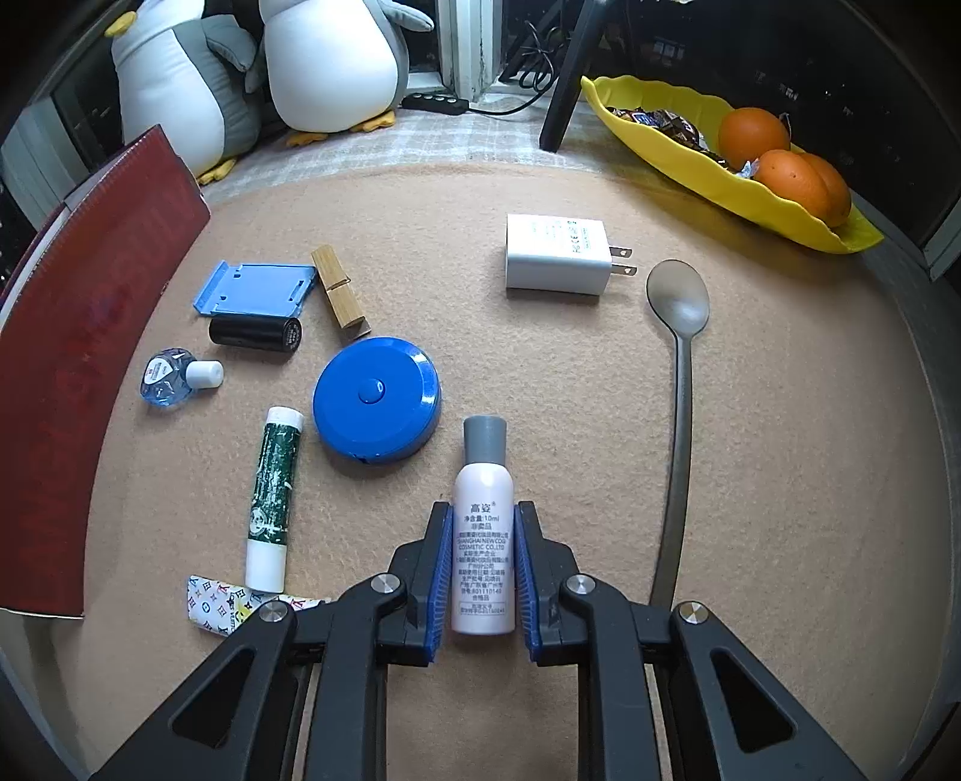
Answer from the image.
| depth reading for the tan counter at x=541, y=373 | 14.9 cm |
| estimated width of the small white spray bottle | 1.9 cm |
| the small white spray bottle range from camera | 10.7 cm |
